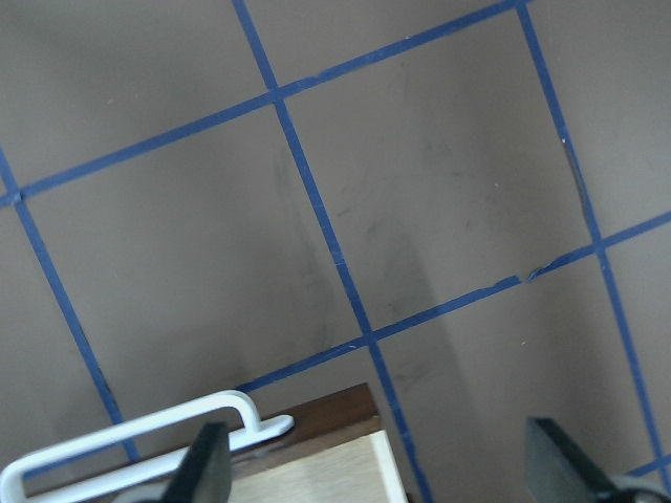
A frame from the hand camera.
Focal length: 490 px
Query: What lateral and vertical jog brings the TCP onto the line toward the handle at pixel (257, 430), in centimetres? Return JSON. Count right and up as positive.
Result: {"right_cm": -6.4, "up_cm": -7.0}
Query: What is the depth gap between the gripper fingertips and the handle at pixel (257, 430), along the approach direction only, in centimetres? Return JSON.
Result: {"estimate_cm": 14.1}
